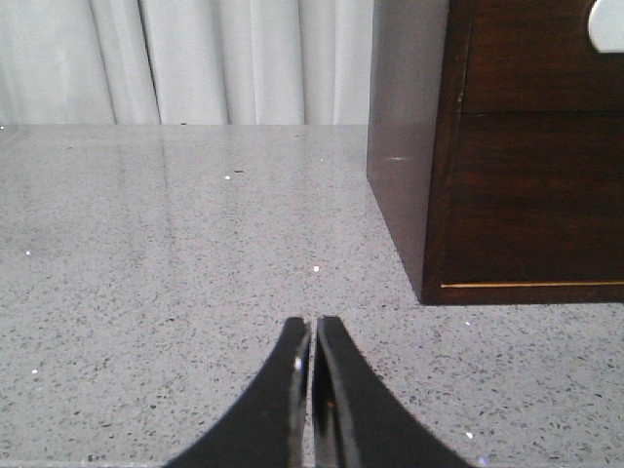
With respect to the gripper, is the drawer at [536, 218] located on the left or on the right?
right

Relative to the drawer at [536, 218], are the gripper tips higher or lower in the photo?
lower

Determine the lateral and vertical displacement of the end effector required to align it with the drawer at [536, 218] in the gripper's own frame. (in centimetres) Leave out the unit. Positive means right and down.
[12.8, 2.5]

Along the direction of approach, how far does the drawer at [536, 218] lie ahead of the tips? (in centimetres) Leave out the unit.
15.3

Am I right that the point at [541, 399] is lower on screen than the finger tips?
yes

